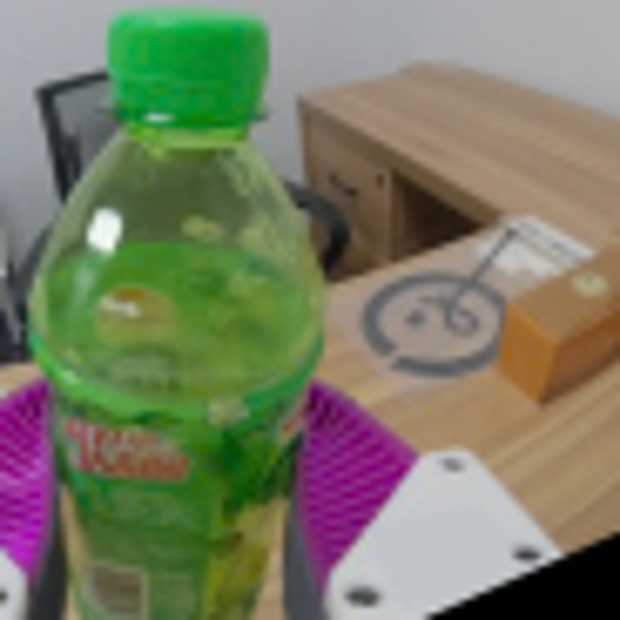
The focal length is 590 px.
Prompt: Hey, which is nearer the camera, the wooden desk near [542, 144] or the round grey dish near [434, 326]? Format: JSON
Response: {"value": "round grey dish"}

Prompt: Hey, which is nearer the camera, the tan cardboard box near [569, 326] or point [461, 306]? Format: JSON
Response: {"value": "tan cardboard box near [569, 326]"}

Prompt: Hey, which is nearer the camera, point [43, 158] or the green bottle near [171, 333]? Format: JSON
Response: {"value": "green bottle near [171, 333]"}

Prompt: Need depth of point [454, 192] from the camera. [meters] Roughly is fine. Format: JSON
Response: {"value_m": 0.85}

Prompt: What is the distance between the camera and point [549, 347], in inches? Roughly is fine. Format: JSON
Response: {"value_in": 17}

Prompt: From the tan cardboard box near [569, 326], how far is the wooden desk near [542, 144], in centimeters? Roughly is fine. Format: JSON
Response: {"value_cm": 60}

